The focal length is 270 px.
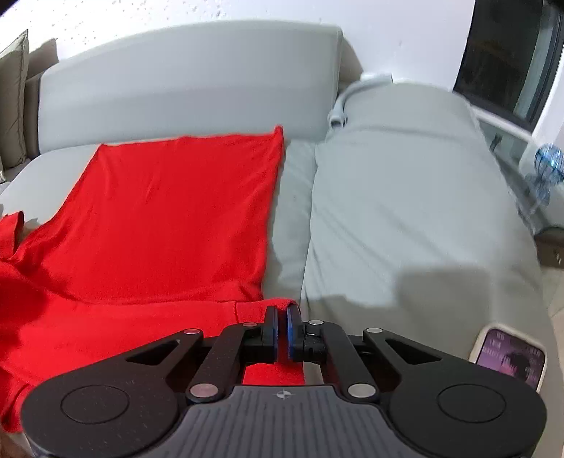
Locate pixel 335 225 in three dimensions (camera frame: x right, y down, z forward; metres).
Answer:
(0.065, -0.004, 0.328)

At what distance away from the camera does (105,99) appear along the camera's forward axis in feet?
1.672

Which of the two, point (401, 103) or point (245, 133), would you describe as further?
point (245, 133)

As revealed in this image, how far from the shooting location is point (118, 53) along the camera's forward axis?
1.540ft

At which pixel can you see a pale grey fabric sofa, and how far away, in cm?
(194,76), 48.8 cm

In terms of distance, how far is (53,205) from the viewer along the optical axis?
37.7 centimetres

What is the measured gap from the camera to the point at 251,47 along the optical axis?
1.511ft

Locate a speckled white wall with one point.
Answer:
(244,7)

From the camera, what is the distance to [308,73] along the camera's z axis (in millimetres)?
474

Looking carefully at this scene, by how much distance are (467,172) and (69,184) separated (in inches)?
27.85

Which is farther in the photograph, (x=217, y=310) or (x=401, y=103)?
(x=401, y=103)

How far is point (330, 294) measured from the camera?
265 millimetres

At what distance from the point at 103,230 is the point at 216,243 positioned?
0.171m

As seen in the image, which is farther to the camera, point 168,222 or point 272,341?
point 168,222

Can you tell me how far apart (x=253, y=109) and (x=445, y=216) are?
40.9 cm

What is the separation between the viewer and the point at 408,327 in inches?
8.08

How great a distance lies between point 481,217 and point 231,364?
31.8 centimetres

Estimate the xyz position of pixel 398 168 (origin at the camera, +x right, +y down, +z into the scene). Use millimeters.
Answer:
(157, -84, 337)

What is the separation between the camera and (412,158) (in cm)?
34.2

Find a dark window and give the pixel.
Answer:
(513, 54)
